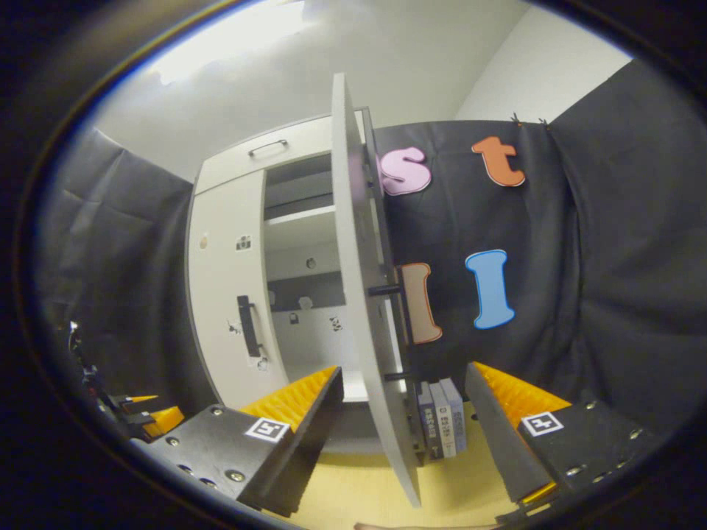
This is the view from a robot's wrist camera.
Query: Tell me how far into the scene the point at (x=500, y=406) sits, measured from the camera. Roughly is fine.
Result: 8 centimeters
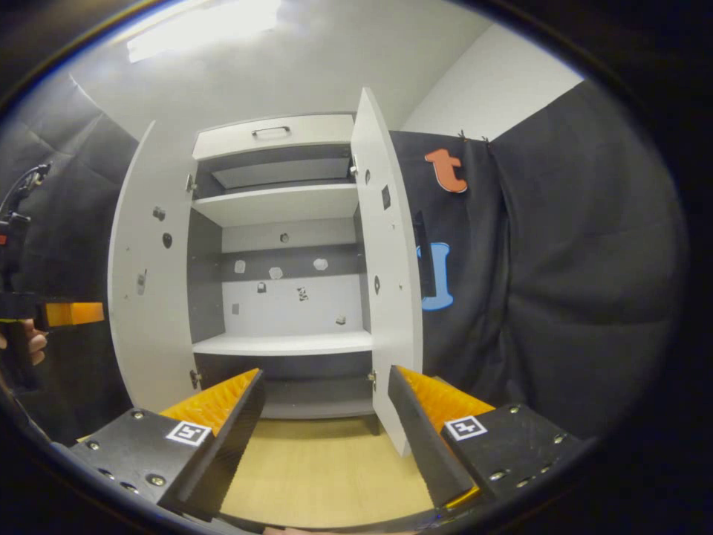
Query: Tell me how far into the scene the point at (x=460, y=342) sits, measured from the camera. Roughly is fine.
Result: 83 centimeters
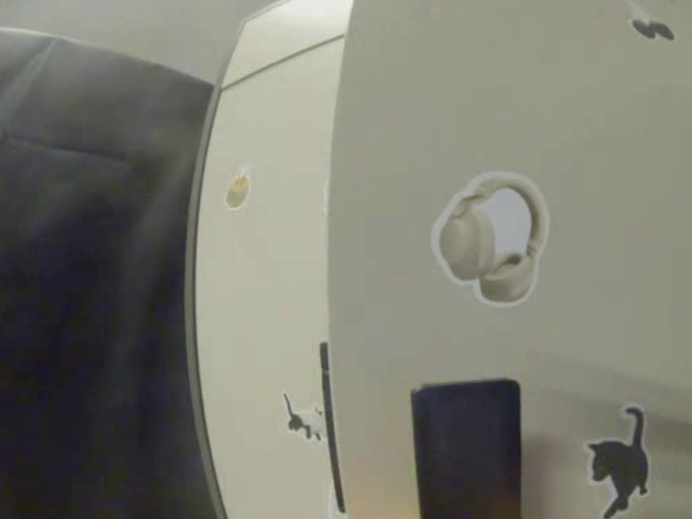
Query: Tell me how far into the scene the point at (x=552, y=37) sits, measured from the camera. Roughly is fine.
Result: 13 centimeters
